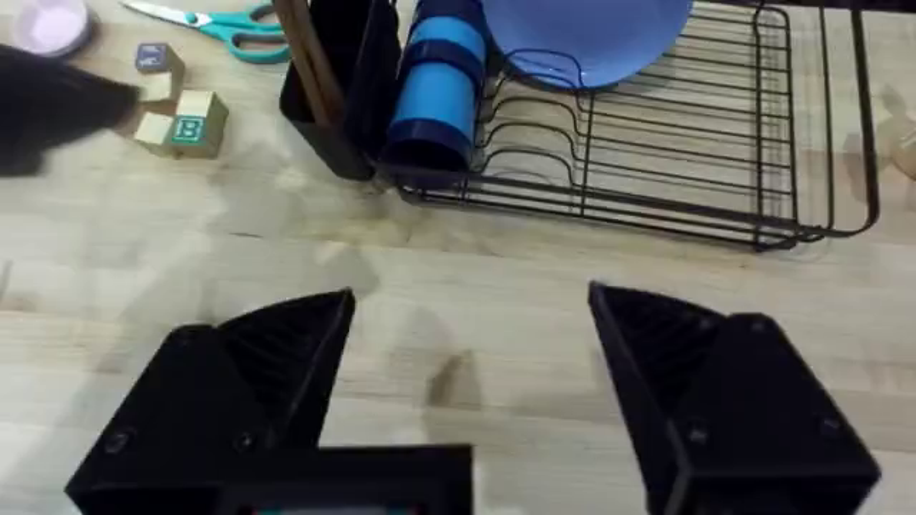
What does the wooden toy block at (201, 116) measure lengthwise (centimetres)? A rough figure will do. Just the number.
6

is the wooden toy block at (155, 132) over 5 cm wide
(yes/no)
No

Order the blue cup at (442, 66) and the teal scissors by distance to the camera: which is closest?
blue cup

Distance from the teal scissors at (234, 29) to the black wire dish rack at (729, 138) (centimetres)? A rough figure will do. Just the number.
52

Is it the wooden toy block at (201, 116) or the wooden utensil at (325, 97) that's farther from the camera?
wooden toy block

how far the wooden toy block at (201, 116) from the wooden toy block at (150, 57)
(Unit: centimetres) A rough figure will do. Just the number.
9

